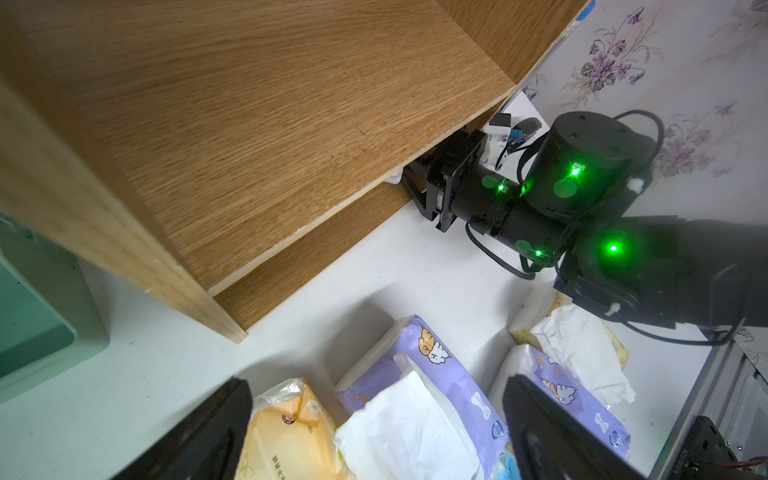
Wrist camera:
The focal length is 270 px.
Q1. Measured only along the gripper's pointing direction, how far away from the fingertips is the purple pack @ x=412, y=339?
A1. 12.3 centimeters

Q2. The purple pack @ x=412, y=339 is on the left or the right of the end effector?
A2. right

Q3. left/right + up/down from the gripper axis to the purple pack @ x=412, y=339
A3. 3.0 centimeters to the right, 10.6 centimeters down

